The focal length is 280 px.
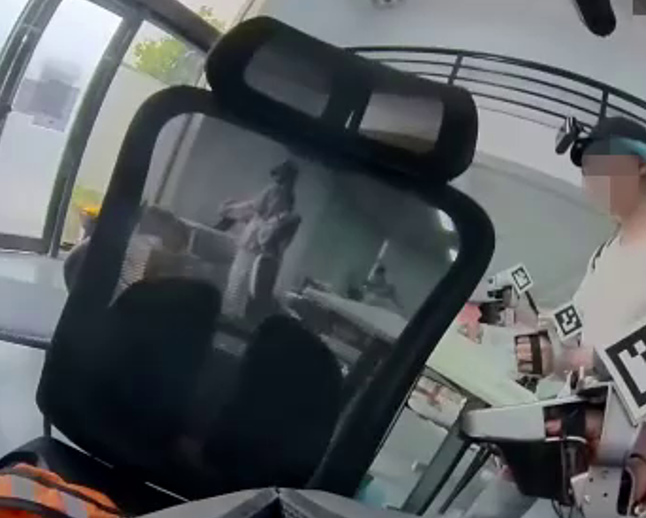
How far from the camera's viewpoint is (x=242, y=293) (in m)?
0.302

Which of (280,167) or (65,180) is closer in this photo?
(280,167)

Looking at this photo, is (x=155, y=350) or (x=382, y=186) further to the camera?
(x=382, y=186)

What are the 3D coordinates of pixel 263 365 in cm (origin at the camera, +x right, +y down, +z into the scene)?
(-6.4, 11.5, 29.1)

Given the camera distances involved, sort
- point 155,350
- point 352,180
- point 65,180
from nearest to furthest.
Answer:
point 155,350
point 352,180
point 65,180

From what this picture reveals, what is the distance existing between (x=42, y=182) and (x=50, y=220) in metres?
0.324

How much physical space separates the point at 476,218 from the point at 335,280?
20.0cm

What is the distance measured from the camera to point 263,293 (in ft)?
1.009

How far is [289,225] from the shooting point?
1.085 ft

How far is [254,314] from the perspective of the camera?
30.0cm

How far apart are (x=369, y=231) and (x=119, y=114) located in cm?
281.0

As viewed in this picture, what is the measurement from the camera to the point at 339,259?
333 millimetres

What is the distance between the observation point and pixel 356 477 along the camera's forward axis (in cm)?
27.1

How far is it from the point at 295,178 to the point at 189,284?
6.80 inches

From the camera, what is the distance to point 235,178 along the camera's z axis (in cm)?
33.1

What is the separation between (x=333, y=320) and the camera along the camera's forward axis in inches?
12.40

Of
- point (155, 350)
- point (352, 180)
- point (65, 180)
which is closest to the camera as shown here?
point (155, 350)

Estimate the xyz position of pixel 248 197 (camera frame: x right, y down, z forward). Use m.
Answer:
(-0.083, -0.072, 0.328)

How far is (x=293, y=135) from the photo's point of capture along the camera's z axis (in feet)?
1.168

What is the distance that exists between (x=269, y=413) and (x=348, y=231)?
228 millimetres

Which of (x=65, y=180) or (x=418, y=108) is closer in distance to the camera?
(x=418, y=108)

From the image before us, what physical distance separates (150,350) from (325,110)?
0.350 m

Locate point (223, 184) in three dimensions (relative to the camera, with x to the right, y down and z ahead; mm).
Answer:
(-111, -90, 328)
